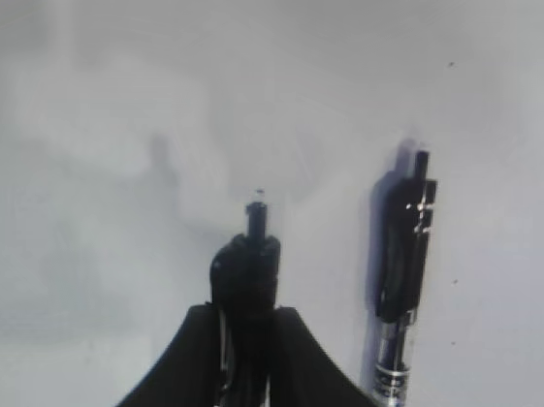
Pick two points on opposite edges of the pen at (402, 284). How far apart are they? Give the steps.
Real size ~ 1.3 cm
Edges: (379, 281), (420, 287)
Size in the image = sqrt((420 - 379)**2 + (287 - 281)**2) = 41 px
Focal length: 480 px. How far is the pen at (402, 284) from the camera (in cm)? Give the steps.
Depth = focal length * real size / size in the image = 480 * 1.3 / 41 = 15.2 cm
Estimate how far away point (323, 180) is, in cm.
16.4
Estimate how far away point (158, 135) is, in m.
0.161
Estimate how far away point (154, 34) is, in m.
0.155
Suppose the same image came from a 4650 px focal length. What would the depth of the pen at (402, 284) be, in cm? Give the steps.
Depth = focal length * real size / size in the image = 4650 * 1.3 / 41 = 147.4 cm
